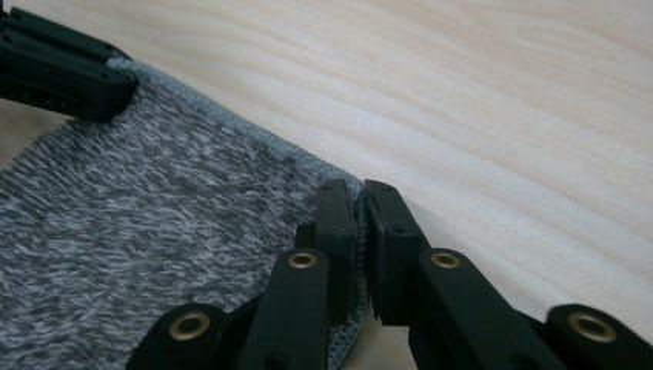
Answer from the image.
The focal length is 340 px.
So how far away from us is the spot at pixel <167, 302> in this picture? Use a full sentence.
From the viewpoint of this photo, the spot at pixel <167, 302> is 9.3 cm away.

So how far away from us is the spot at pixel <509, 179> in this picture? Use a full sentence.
From the viewpoint of this photo, the spot at pixel <509, 179> is 11.8 cm away.

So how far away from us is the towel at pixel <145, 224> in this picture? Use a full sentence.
From the viewpoint of this photo, the towel at pixel <145, 224> is 10.2 cm away.

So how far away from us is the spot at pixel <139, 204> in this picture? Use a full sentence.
From the viewpoint of this photo, the spot at pixel <139, 204> is 10.7 cm away.

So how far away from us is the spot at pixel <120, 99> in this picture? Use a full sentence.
From the viewpoint of this photo, the spot at pixel <120, 99> is 11.6 cm away.

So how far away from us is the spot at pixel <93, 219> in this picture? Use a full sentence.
From the viewpoint of this photo, the spot at pixel <93, 219> is 10.6 cm away.

